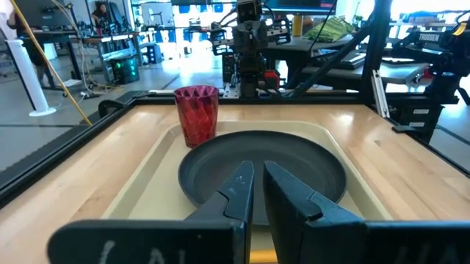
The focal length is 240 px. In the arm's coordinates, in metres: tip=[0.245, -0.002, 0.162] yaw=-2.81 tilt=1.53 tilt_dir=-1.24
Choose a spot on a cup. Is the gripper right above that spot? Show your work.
Cup: at (197, 114)
Where the gripper would land: below the picture
Error right in the picture ~ -0.088 m
Error up in the picture ~ 0.342 m
Picture right, in the arm's axes = (cos(yaw), sin(yaw)) = (cos(-2.81), sin(-2.81)) = (-0.946, -0.326)
Picture up, in the arm's axes = (-sin(yaw), cos(yaw)) = (0.326, -0.946)
Move = error right * picture right + error up * picture up = -0.088 * (-0.946, -0.326) + 0.342 * (0.326, -0.946) = (0.195, -0.295) m
New position = tip + move = (0.245, -0.002) + (0.195, -0.295) = (0.440, -0.297) m
Length of the move = sqrt(0.195**2 + (-0.295)**2) = 0.354 m
Lined up (within 0.02 m)? 0.354 >= 0.02, so no
